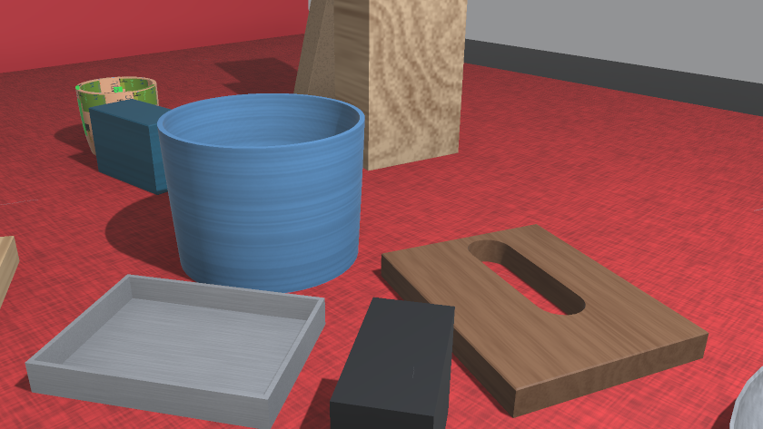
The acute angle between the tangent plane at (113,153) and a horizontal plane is 90°.
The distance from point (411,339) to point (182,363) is 0.099 metres.
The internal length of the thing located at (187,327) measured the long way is 0.083 metres.
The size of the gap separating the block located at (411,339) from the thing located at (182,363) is 0.029 metres.
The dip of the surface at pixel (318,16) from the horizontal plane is 89°.
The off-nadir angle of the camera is 67°.
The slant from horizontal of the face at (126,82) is 90°.
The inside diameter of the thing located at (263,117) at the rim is 0.089 metres.
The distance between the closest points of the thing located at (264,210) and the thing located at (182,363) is 0.014 metres.
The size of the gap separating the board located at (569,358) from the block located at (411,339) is 0.018 metres.
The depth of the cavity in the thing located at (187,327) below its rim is 0.010 metres.
